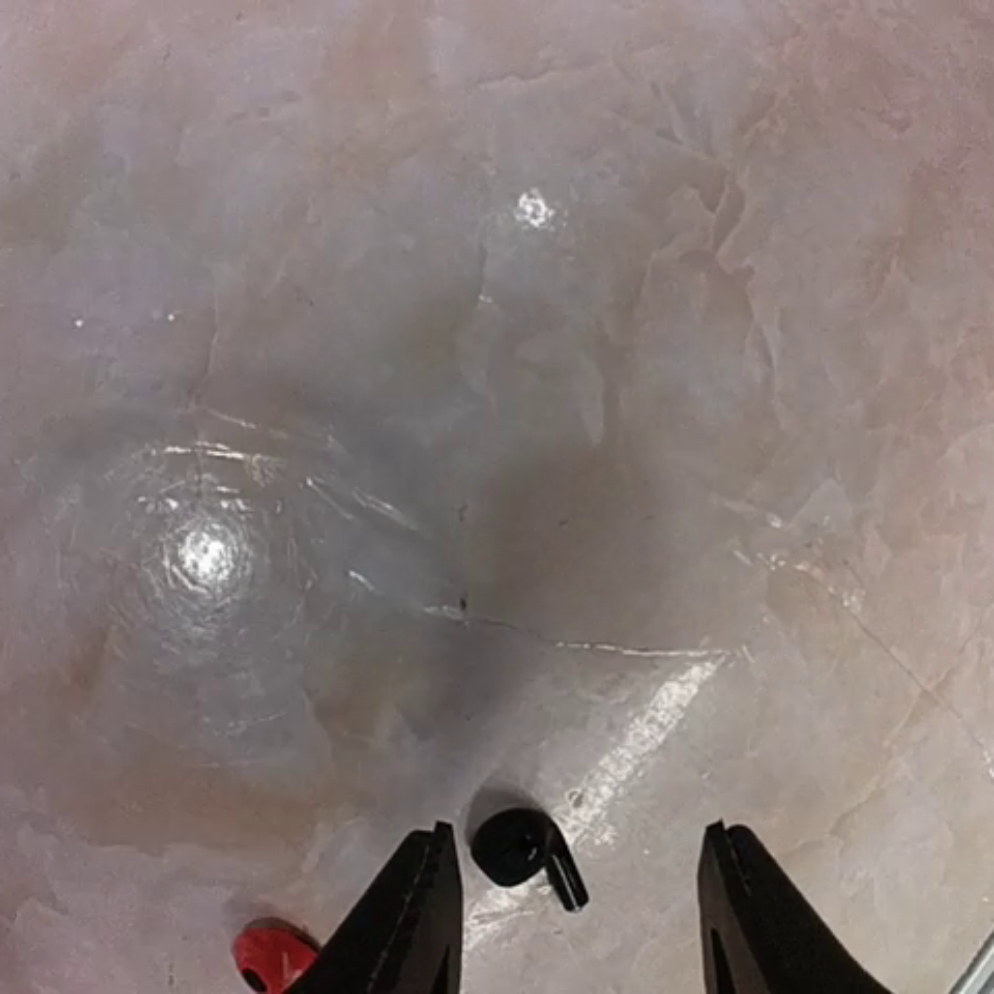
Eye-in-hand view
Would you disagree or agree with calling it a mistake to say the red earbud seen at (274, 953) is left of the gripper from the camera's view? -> Disagree.
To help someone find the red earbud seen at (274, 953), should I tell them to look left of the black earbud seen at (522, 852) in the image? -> Yes.
